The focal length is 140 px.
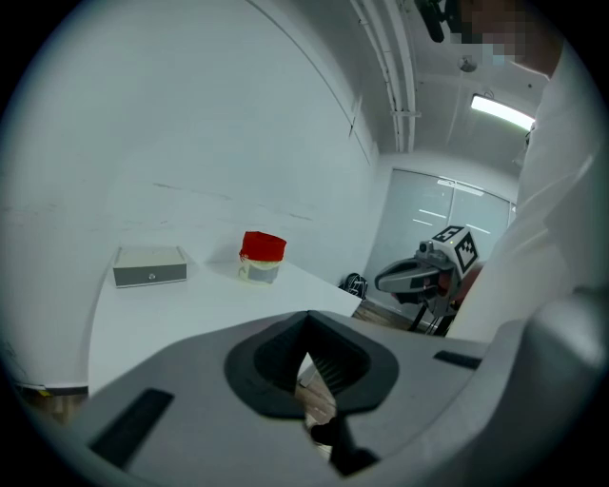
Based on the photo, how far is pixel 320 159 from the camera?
3.310 ft

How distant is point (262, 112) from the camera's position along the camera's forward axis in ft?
1.76

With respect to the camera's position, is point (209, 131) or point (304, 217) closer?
point (209, 131)

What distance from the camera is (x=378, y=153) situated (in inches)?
86.02

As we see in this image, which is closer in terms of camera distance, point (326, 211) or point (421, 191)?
point (326, 211)

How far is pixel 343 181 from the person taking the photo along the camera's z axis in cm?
140.1

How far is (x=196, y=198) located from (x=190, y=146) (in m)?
0.20

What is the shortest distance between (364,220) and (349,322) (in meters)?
2.65

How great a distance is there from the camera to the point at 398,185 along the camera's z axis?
84.02 inches

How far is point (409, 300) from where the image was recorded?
24.5 centimetres

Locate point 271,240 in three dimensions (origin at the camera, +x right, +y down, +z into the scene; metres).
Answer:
(-0.169, -0.012, 0.667)

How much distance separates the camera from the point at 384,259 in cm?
231.0

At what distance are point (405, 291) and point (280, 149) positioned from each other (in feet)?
2.77

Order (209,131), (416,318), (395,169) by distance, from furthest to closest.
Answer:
1. (395,169)
2. (416,318)
3. (209,131)

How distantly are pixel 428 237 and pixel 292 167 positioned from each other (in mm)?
2320

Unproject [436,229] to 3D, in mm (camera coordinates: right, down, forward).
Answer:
(2043, -206, 1815)

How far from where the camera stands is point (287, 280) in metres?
0.67

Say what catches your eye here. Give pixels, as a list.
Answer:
- ceiling strip light [502, 112]
